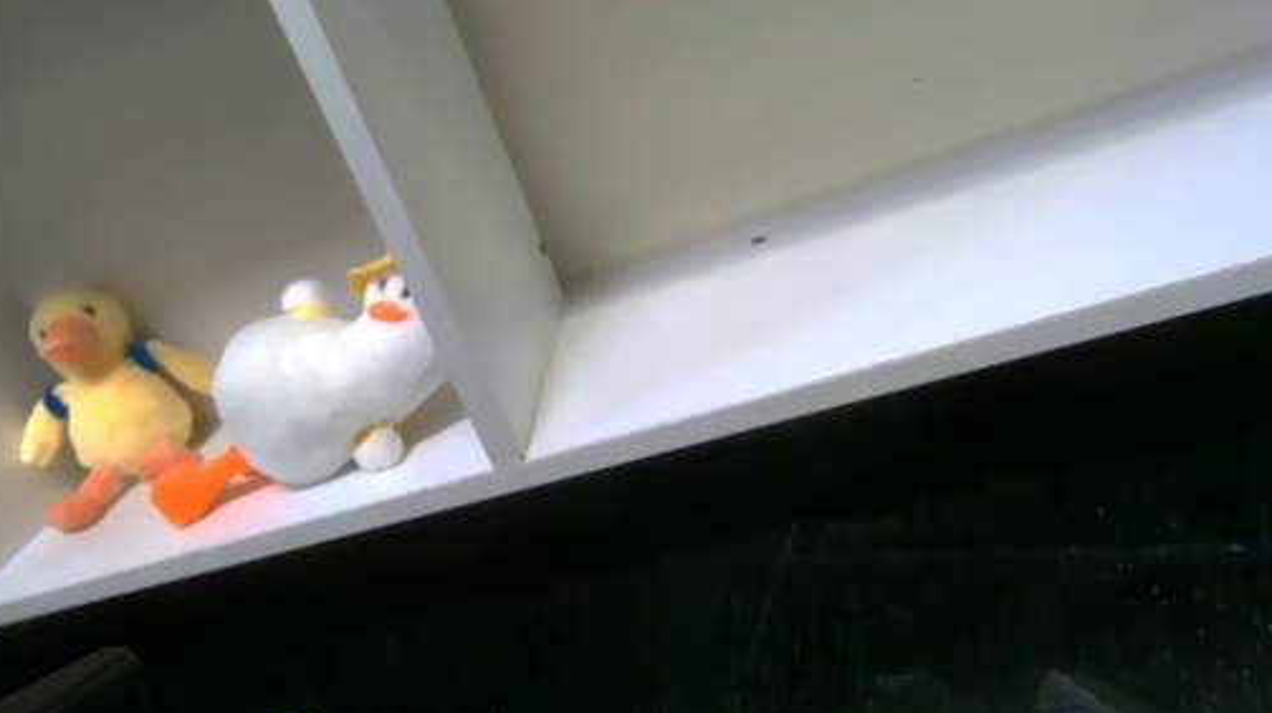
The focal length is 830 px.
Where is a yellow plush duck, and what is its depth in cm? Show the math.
Position in the image: (130, 415)
Edges: (110, 504), (123, 310)
Span in pixels = √((123 − 110)² + (504 − 310)²) = 194 px
True span ≈ 10.8 cm
Distance = focal length × true span ÷ span in pixels = 830 × 10.8 ÷ 194 = 46.2 cm
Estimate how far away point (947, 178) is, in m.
0.416
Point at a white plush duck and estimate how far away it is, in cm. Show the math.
Position in the image: (327, 377)
Edges: (260, 321), (310, 480)
Span in pixels = √((310 − 260)² + (480 − 321)²) = 167 px
True span ≈ 7.3 cm
Distance = focal length × true span ÷ span in pixels = 830 × 7.3 ÷ 167 = 36.3 cm
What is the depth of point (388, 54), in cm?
30.8
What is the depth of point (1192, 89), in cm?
39.8
